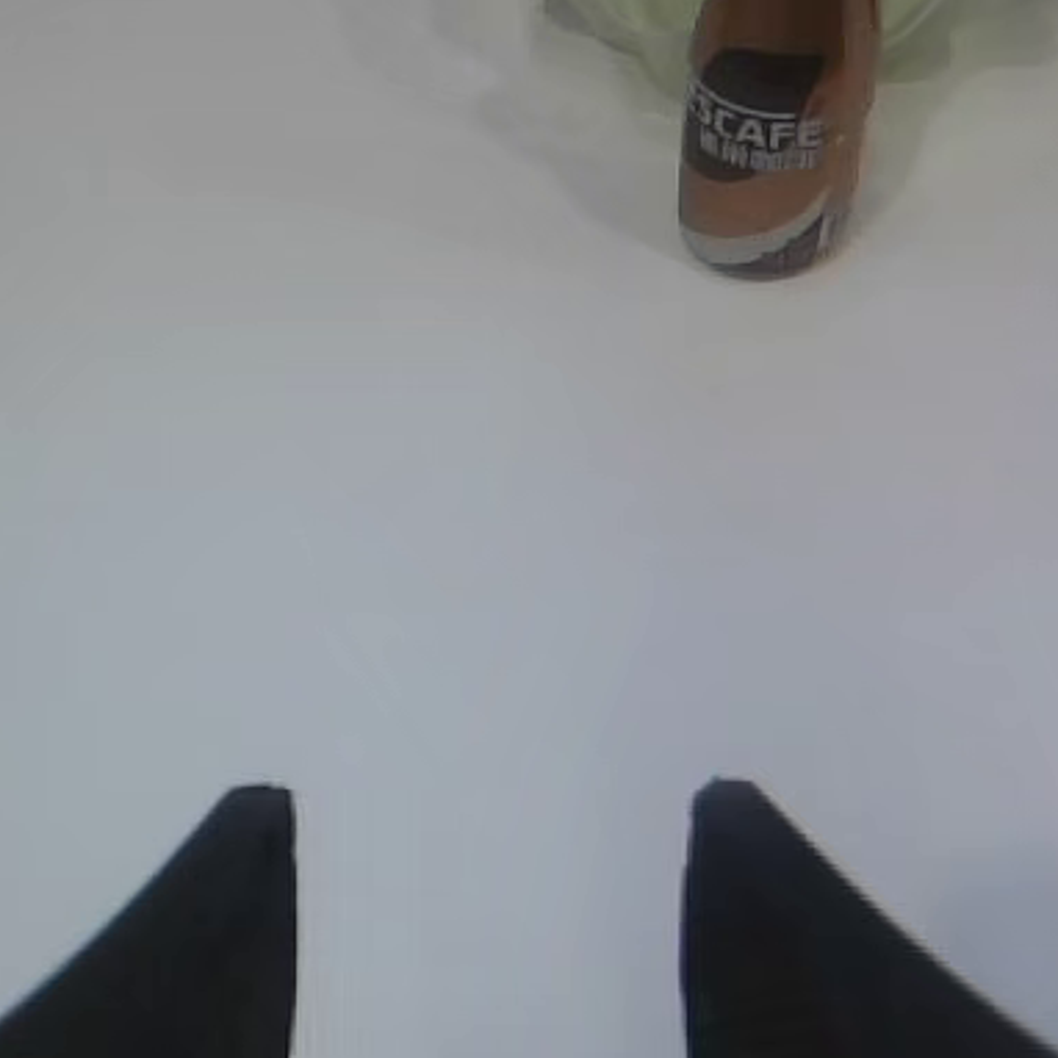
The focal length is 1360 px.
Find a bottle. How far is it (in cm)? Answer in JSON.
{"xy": [785, 48], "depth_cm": 39.8}
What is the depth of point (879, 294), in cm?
45.9
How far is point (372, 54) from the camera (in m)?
0.562
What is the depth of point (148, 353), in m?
0.466
